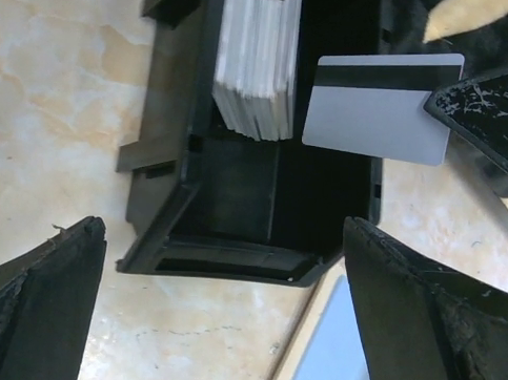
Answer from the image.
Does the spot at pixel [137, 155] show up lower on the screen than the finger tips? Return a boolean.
false
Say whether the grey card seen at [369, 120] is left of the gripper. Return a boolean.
false
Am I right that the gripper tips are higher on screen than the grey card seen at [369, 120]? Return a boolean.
false
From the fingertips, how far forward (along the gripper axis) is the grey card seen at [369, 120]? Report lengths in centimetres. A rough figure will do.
8cm
